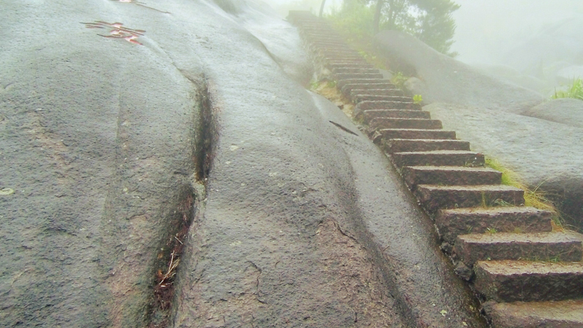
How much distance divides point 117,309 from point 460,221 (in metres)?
3.01

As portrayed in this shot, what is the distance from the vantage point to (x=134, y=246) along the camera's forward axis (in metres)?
2.79

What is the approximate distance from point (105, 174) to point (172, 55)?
2.44m

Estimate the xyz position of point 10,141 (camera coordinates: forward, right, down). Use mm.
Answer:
(3185, -2013, -180)

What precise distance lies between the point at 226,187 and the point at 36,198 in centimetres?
122

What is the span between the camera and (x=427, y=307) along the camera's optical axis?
317 centimetres

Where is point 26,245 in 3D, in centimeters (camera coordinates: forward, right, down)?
(258, -152, 46)

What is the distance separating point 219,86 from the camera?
15.5 feet

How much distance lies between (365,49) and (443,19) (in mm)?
3077

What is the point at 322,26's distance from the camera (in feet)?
39.6

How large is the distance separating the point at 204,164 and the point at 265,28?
7646 millimetres

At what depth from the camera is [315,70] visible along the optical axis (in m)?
8.49

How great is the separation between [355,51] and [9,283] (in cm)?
854

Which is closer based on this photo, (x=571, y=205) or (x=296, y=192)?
(x=296, y=192)

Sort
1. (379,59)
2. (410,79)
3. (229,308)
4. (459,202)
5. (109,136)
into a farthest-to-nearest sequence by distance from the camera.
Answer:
(379,59)
(410,79)
(459,202)
(109,136)
(229,308)

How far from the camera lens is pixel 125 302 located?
2.51 metres

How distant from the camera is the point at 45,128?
3355 mm

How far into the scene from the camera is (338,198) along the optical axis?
11.8 feet

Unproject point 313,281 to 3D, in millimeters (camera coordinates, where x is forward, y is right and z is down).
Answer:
(2716, 165, 779)

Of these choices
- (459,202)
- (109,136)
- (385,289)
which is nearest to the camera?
(385,289)

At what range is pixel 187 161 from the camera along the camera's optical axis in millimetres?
3519

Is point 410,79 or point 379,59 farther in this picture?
point 379,59

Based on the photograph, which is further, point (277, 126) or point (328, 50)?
point (328, 50)
